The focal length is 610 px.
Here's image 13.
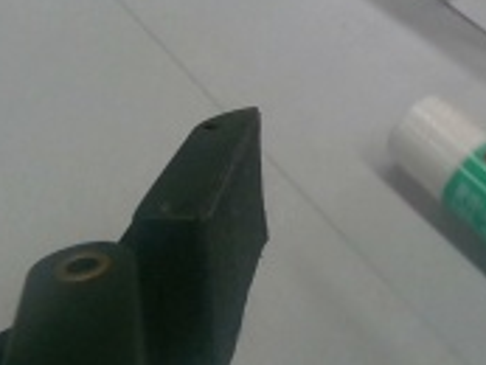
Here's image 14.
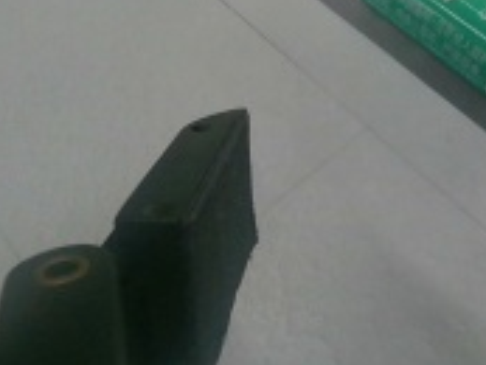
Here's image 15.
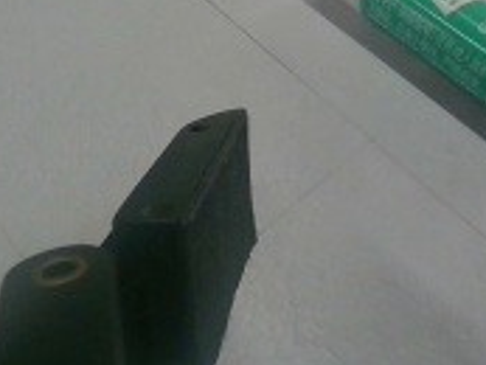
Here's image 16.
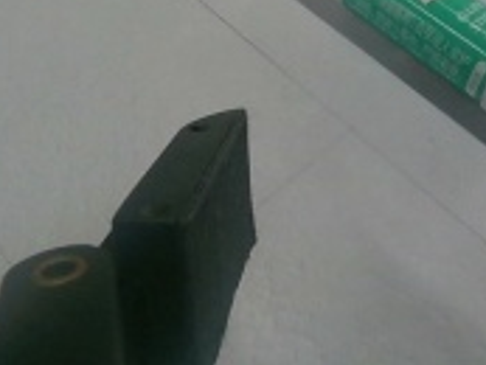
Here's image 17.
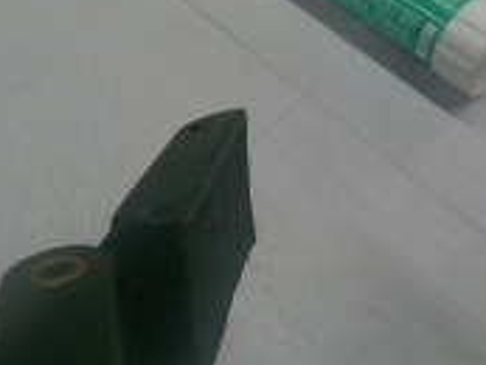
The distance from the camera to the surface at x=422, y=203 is 16.1 cm.
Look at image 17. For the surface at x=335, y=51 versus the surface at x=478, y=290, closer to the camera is the surface at x=478, y=290.
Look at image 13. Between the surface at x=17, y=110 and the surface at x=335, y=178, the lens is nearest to the surface at x=335, y=178.
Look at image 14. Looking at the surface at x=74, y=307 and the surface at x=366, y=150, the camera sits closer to the surface at x=74, y=307.
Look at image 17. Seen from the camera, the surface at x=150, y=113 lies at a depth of 19.0 cm.
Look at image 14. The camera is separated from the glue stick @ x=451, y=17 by 15.9 cm.
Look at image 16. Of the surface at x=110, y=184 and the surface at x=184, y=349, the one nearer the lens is the surface at x=184, y=349.
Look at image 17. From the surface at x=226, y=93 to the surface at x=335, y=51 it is 3.7 cm.
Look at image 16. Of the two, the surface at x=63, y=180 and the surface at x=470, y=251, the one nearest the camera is the surface at x=470, y=251.
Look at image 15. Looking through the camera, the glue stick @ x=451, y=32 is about 16.2 cm away.
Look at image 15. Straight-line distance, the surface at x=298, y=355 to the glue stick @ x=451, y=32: 9.5 cm.
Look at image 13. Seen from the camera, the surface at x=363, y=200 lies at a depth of 20.0 cm.
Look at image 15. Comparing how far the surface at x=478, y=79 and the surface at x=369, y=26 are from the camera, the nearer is the surface at x=478, y=79.
